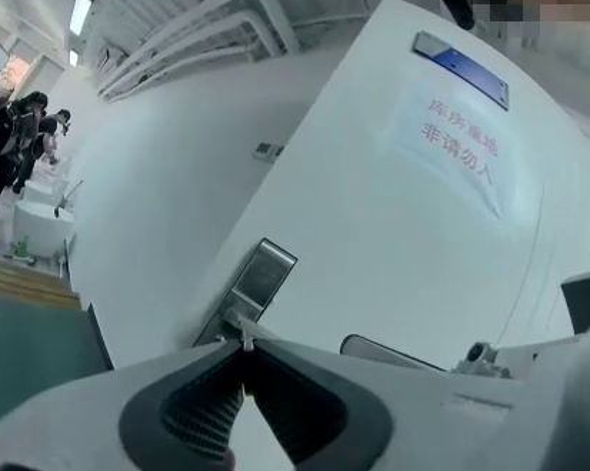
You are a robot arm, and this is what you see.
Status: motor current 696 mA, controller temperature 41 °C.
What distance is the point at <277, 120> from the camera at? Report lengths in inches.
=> Close to 35.8 in.
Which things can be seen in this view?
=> A gripper, a white door with a handle and lock plate, a paper sign with red Chinese writing, a blue plate, a pale wall, overhead pipes, lights and some people.
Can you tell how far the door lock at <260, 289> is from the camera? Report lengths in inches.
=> Maybe 13.9 in.
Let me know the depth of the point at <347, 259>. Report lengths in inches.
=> Roughly 14.6 in from the viewpoint.
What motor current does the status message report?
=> 696 mA
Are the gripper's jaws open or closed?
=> Nearly closed, tips together
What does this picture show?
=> A gripper with dark ribbed fingers reaches toward the handle of a white door, while a few people stand in the background of a white room.
